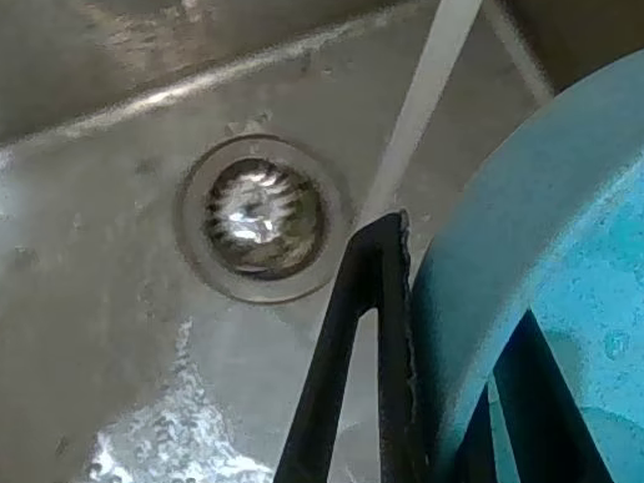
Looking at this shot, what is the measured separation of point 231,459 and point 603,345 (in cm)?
37.5

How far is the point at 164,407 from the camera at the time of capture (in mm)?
499

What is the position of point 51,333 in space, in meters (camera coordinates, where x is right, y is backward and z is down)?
(-0.165, -0.499, 0.057)

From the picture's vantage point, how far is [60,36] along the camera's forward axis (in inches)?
17.83

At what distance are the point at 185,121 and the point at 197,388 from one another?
180mm

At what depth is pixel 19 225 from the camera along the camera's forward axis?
51.4 centimetres

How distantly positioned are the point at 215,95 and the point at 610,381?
1.452 ft

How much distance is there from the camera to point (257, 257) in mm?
543

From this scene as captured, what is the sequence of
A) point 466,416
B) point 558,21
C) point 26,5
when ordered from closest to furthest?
point 466,416, point 26,5, point 558,21

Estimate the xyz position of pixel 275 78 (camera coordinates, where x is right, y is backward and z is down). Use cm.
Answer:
(-3.3, -57.8, -11.3)

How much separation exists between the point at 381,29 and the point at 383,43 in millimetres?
10

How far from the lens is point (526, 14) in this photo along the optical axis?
604mm

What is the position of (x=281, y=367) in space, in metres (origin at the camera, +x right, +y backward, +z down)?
(-0.026, -0.523, 0.082)

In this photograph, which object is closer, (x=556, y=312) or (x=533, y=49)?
(x=556, y=312)

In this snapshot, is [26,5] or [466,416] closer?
[466,416]

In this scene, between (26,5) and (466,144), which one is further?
(466,144)

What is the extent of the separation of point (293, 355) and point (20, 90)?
0.752 feet

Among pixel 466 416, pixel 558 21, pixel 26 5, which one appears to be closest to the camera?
pixel 466 416

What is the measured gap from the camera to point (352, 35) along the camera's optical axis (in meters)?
0.596

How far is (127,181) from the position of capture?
53.7 centimetres

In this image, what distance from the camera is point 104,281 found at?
51.7 centimetres

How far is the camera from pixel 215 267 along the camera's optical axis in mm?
535

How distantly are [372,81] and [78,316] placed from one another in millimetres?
263
